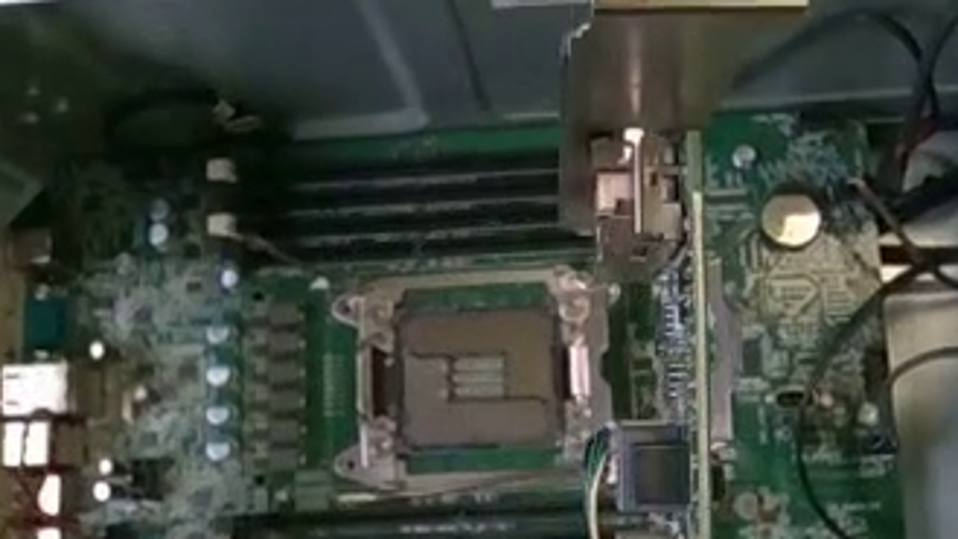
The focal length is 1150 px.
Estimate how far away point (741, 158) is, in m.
0.412
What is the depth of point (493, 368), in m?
0.406
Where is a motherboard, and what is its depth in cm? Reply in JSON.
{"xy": [353, 368], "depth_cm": 41.1}
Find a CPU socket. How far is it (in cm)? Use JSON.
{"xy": [481, 388], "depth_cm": 40.5}
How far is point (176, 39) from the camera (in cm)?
32.2
